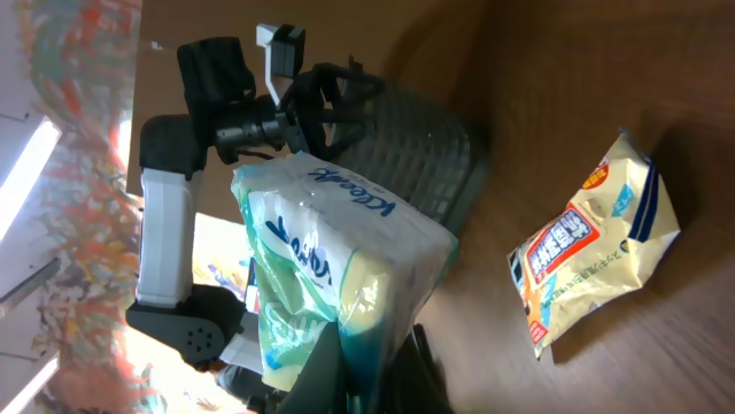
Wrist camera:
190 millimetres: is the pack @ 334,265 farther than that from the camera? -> No
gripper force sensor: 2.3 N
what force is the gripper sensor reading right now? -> the gripper force sensor reads 2.3 N.
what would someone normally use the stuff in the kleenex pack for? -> tissues are normally used for wiping your nose or cleaning up small messes.
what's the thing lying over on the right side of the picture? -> a crumpled yellowish snack wrapper
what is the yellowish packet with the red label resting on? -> it's resting on the brown wooden tabletop.
